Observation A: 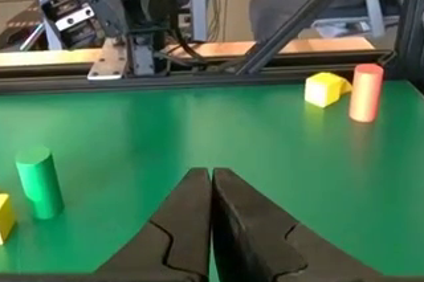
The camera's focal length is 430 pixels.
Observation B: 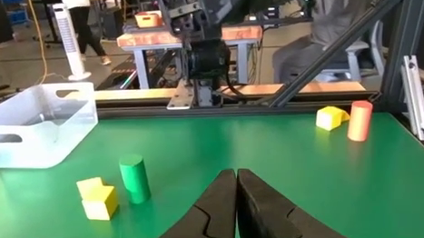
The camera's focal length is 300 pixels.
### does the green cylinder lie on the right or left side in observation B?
Left

